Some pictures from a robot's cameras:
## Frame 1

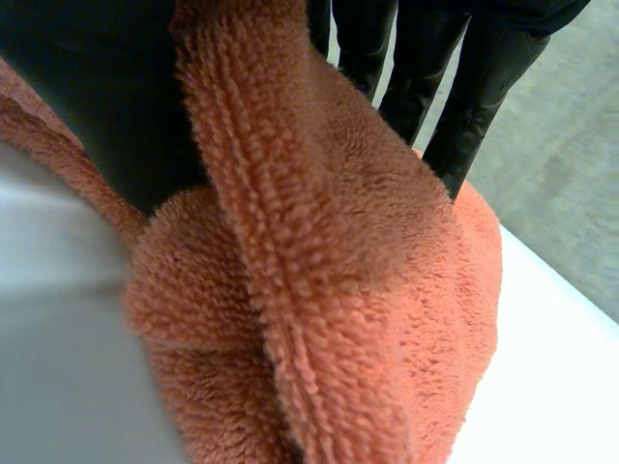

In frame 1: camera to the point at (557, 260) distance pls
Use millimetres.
Approximately 549 mm.
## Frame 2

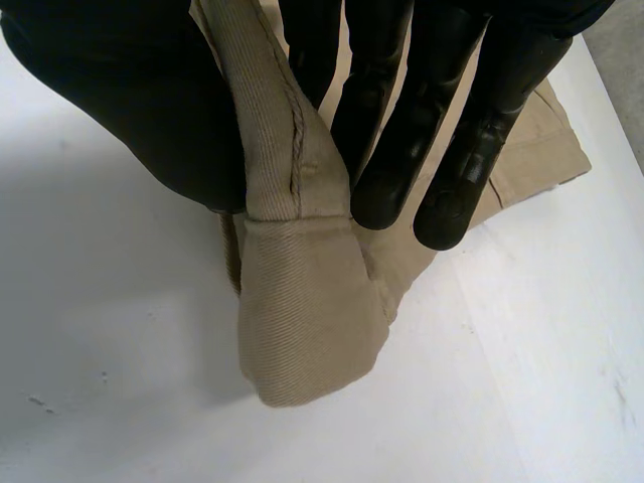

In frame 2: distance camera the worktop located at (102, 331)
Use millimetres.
Depth: 123 mm.
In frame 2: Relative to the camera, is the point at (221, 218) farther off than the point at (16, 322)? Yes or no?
Yes
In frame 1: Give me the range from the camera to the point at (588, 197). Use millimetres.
526 mm from the camera.
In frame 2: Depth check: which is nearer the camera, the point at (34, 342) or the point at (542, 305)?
Pretty sure it's the point at (34, 342).
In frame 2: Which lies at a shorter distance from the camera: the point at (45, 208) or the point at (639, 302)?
The nearer one is the point at (45, 208).
